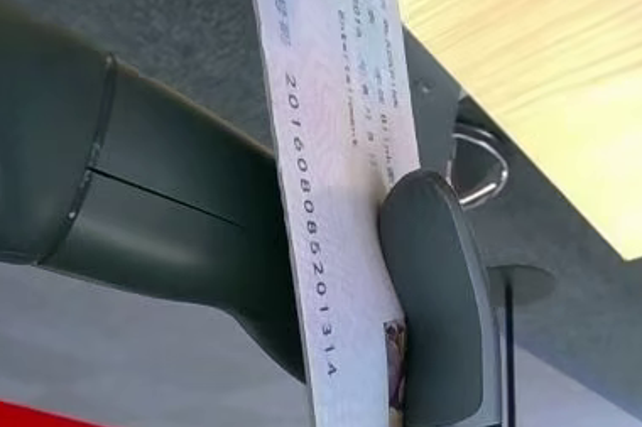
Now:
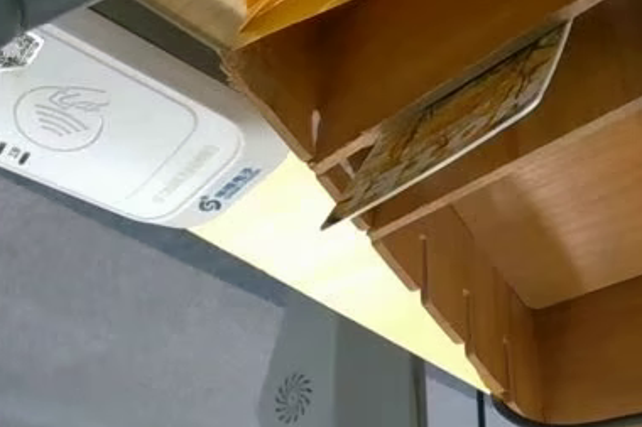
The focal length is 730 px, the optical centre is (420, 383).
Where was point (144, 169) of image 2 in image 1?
out of view
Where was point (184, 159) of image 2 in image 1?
out of view
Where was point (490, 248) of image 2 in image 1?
out of view
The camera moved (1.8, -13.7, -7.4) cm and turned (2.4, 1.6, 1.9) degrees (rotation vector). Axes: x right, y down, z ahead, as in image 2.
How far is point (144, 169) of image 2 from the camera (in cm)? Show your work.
In image 1: out of view, so can't triangulate
Depth ~ 27.8 cm
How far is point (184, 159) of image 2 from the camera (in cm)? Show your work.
In image 1: out of view, so can't triangulate
Depth ~ 27.4 cm
